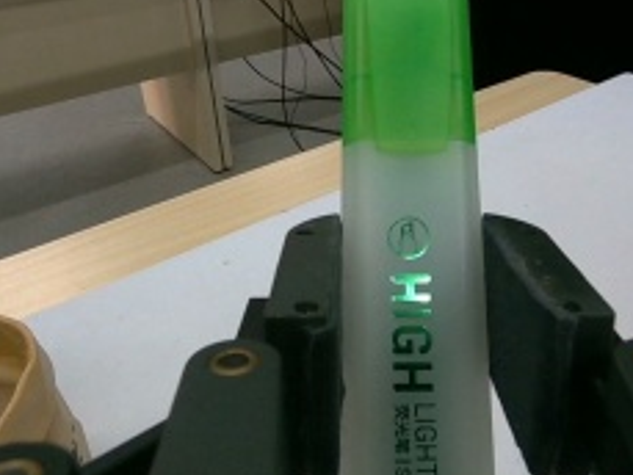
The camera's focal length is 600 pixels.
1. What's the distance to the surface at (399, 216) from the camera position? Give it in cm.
9.1 centimeters
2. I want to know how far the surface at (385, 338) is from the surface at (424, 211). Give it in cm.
2.0 centimeters
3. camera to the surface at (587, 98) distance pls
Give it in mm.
539 millimeters
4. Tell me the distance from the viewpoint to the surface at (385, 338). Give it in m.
0.085 meters
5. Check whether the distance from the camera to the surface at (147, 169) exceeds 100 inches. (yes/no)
no
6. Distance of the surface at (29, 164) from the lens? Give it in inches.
80.7 inches
